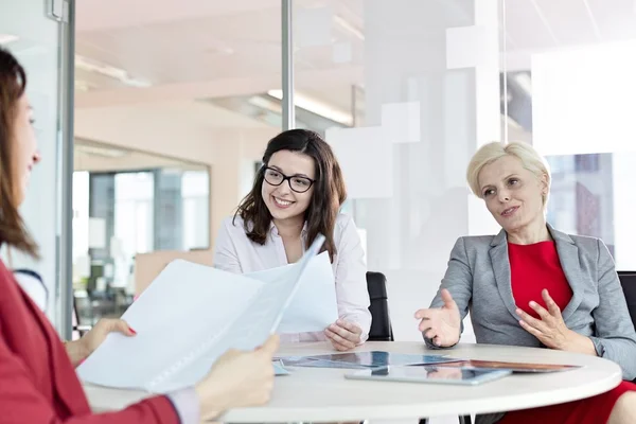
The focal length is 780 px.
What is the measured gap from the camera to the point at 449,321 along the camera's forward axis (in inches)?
86.0

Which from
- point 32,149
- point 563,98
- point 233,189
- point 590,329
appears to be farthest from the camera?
point 233,189

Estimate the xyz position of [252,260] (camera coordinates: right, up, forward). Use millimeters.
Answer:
(-228, -168, 2721)

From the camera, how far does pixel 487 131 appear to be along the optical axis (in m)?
3.99

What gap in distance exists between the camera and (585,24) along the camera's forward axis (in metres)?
3.78

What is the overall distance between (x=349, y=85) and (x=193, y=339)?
3.14m

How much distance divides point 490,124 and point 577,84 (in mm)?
459

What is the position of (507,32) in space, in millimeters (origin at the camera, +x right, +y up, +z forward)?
(964, 916, 3973)

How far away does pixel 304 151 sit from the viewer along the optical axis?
2760mm

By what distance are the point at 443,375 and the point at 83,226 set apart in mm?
11811

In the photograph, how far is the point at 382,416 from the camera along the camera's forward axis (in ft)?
3.87

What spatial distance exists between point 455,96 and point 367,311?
6.06ft

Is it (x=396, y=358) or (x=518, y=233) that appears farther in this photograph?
(x=518, y=233)

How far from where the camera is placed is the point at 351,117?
4301mm

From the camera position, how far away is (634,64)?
3.72 metres

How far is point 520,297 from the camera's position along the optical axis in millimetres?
2467

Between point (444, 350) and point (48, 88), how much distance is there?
3456mm

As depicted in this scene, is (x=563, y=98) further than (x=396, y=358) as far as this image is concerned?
Yes

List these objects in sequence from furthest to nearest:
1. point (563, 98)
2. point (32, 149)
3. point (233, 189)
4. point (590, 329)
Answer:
point (233, 189), point (563, 98), point (590, 329), point (32, 149)

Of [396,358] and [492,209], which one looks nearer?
[396,358]

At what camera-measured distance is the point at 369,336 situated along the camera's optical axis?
9.32 ft

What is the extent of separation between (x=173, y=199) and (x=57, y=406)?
12661 millimetres

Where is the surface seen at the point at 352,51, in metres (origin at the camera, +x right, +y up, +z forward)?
(0.19, 0.89, 4.34)
